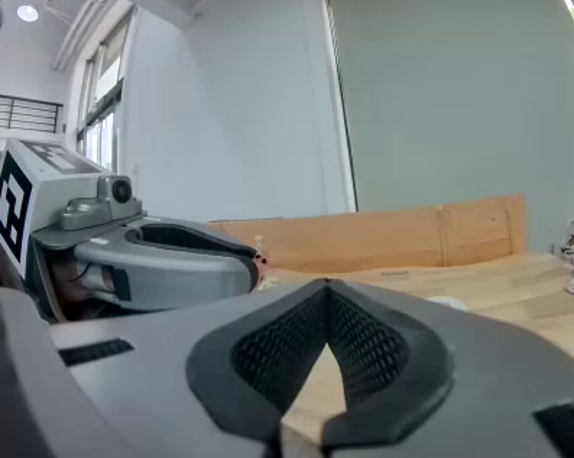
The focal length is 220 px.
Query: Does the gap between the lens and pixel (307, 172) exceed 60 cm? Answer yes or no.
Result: Yes.
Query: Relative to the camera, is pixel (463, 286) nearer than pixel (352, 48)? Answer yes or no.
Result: Yes.
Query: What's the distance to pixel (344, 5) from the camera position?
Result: 93.8 cm.
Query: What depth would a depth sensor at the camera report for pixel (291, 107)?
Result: 113.1 cm.
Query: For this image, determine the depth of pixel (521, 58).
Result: 53.8 cm.
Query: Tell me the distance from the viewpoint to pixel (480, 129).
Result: 79.4 cm.
